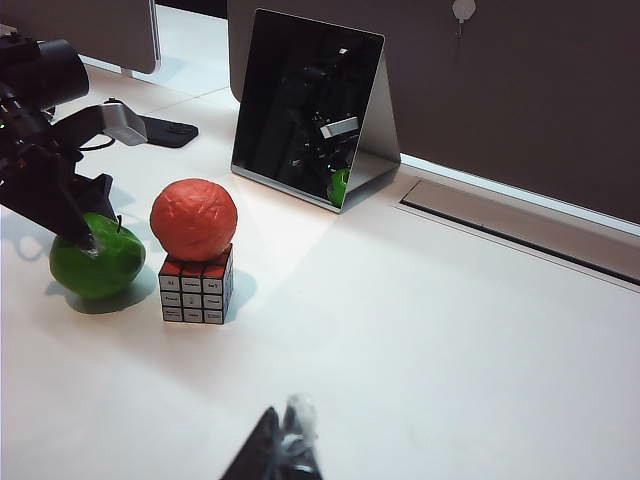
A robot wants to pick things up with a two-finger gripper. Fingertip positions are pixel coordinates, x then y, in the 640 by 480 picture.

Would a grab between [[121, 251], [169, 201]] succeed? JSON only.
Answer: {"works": false, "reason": "slips"}

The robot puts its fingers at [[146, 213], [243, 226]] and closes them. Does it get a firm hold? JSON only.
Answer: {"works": true}

